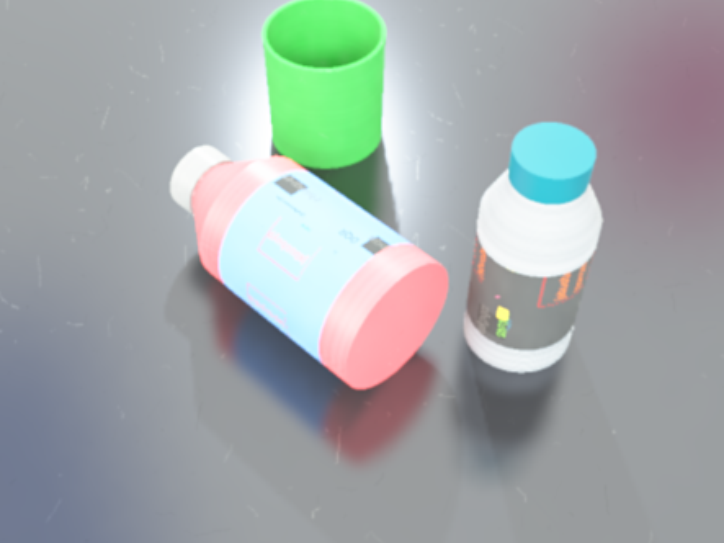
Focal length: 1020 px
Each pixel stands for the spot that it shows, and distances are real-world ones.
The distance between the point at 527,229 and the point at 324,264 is 7.9 cm.
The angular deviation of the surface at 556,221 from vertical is 27 degrees.
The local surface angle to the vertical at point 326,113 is 0 degrees.
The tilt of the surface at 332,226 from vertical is 88 degrees.
